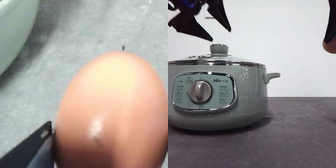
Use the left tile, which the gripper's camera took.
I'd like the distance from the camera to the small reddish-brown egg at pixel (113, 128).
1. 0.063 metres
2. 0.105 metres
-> 2
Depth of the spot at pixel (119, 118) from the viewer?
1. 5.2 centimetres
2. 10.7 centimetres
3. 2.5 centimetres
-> 2
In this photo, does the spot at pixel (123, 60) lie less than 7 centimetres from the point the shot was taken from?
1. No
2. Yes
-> 1
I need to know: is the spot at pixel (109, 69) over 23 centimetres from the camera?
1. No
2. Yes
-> 1
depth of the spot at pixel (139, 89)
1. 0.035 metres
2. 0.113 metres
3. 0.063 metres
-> 2
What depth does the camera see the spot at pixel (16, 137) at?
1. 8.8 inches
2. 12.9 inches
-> 2
